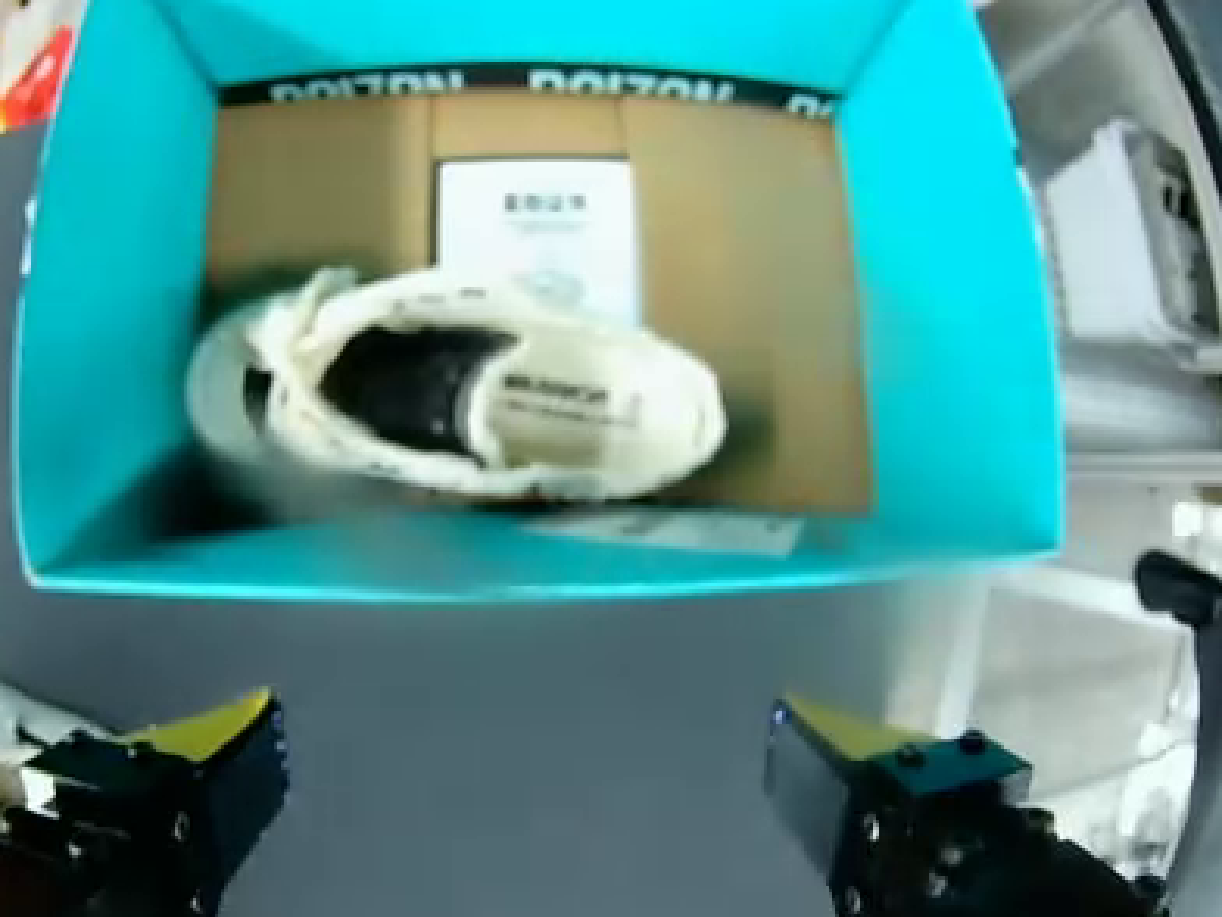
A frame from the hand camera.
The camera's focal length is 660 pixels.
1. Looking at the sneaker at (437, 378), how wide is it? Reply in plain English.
The sneaker at (437, 378) measures 8.1 centimetres across.
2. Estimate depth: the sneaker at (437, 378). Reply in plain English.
From the lens, the sneaker at (437, 378) is about 26.9 centimetres away.
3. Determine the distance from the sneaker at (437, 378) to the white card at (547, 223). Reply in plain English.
The 3D distance between the sneaker at (437, 378) and the white card at (547, 223) comes to 13.4 centimetres.
